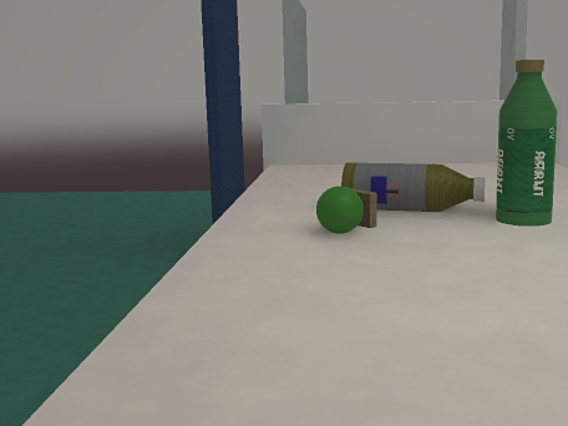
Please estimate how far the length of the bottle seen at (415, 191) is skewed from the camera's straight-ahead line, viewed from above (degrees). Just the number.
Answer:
71
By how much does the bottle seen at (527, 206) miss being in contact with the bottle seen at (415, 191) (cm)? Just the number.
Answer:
1.7
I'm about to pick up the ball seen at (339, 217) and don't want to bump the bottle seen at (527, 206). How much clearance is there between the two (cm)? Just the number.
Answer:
16.2
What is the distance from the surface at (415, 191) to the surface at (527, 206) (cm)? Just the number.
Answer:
13.2
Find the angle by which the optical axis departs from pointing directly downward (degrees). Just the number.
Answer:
78
